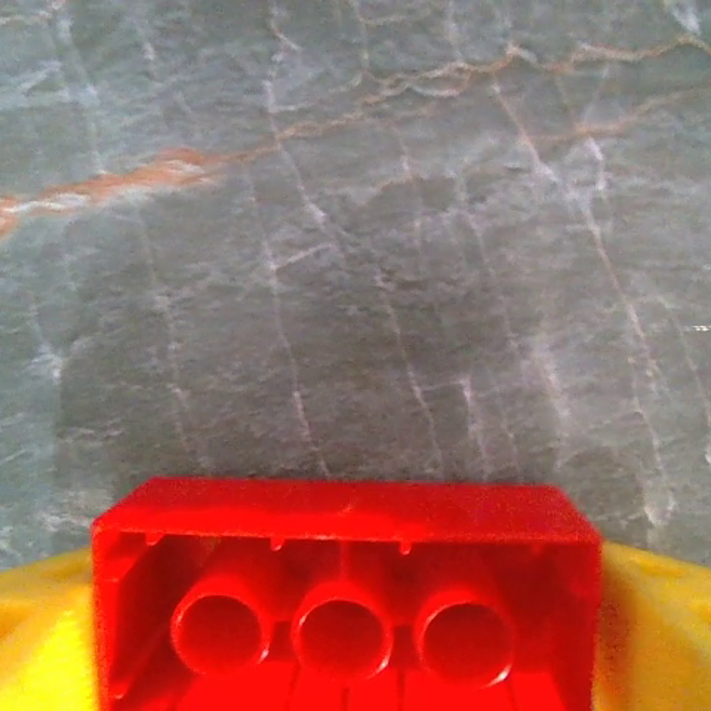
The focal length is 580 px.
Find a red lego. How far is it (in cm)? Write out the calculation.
Pixel: (285, 596)
Edges: (95, 594), (599, 594)
Size in pixels = 599 − 95 = 504 px
Physical size ≈ 6.6 cm
Depth = focal length × physical size / size in pixels = 580 × 6.6 / 504 = 7.6 cm
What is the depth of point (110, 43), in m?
0.09
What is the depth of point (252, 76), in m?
0.09
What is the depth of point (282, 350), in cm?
9.3
